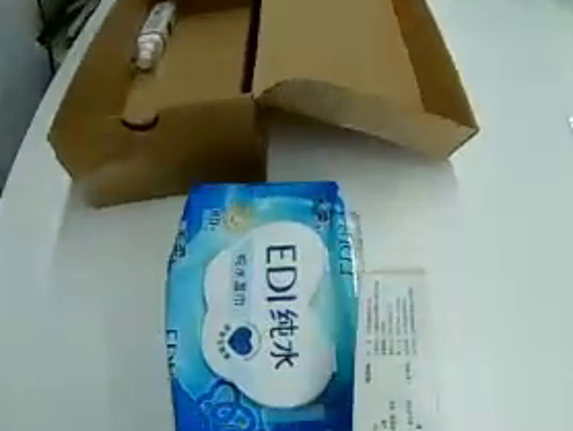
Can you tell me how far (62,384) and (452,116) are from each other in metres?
0.353

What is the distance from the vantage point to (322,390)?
0.690 feet

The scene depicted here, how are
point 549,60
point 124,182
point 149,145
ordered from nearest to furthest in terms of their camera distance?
point 149,145, point 124,182, point 549,60

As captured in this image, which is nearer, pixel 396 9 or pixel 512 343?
pixel 512 343

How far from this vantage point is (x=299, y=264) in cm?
25.1

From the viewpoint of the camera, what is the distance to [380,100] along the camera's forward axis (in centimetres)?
25.5

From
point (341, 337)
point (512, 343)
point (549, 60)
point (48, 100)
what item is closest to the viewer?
point (341, 337)

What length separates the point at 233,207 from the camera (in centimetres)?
27.8

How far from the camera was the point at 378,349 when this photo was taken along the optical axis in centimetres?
13.0

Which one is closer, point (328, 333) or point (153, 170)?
point (328, 333)

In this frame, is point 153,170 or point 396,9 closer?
point 153,170

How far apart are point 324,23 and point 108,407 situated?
341 millimetres

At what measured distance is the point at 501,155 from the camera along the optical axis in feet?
1.089

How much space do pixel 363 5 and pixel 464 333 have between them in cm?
34.4

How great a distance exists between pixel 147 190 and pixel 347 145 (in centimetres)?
16.4

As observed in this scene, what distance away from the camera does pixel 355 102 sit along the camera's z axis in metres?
0.257

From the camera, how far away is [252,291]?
24.5cm

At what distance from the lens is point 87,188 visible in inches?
12.67

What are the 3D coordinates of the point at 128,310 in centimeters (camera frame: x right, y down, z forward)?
(-11.5, 6.2, 29.2)

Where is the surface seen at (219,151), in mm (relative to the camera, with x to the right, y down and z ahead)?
(-48, -45, 302)

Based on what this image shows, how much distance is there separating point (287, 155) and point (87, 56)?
0.200m

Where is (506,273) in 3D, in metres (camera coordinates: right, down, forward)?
(0.152, 0.039, 0.273)

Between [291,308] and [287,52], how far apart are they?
183 mm
